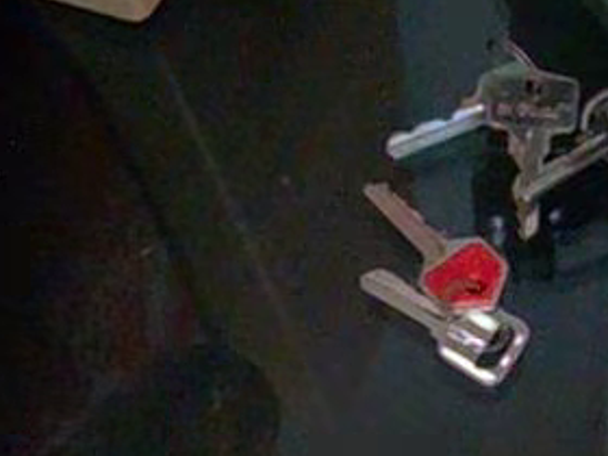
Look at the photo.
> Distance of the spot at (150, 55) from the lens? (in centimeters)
About 28.5 centimeters.
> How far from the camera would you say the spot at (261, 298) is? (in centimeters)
About 23.8 centimeters.
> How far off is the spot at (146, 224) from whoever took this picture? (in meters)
About 0.257 meters.
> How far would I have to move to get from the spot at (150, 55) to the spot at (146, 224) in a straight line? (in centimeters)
About 5.8 centimeters.
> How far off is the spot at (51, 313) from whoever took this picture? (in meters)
About 0.245 meters.
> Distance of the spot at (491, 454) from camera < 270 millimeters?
Yep.
